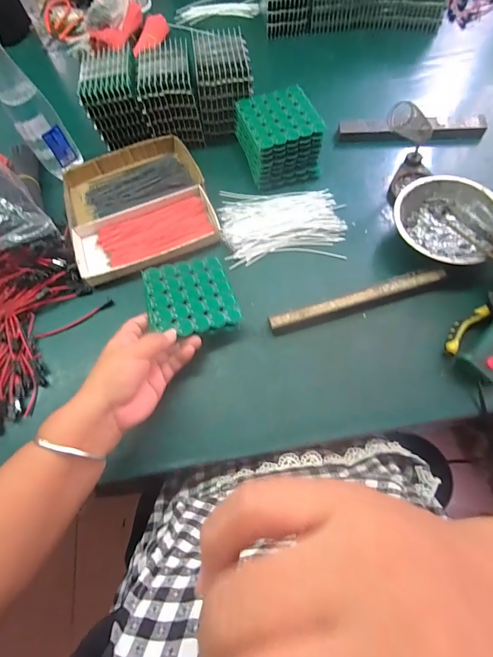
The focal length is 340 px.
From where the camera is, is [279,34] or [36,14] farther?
[36,14]

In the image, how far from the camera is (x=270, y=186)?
48.3cm

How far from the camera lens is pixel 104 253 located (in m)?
0.455

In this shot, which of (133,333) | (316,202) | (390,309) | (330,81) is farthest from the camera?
(330,81)

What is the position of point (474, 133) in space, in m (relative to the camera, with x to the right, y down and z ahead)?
(0.332, -0.284, 0.492)

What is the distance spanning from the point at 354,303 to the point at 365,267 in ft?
0.215

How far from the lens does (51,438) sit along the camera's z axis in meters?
0.278

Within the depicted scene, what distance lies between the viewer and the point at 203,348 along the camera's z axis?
38.9 cm

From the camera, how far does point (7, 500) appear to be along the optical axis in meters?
0.251

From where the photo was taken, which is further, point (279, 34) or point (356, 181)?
point (279, 34)

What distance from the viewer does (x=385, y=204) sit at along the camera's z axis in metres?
0.456

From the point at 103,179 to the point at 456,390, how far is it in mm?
543

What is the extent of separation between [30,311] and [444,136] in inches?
24.78

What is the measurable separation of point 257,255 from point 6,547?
0.372 m

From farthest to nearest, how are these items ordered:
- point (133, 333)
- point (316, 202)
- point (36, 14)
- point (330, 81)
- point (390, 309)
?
1. point (36, 14)
2. point (330, 81)
3. point (316, 202)
4. point (390, 309)
5. point (133, 333)

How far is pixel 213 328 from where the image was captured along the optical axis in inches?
14.62

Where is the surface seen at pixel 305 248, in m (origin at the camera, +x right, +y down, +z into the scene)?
(0.077, -0.105, 0.443)

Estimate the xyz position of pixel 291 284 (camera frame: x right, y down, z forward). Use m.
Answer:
(0.057, -0.056, 0.425)

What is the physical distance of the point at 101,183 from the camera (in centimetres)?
50.3

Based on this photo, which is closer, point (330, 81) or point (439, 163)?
point (439, 163)

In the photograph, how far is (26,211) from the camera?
16.53 inches

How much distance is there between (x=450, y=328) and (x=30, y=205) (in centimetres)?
52.4

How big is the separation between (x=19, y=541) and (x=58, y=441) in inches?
2.79
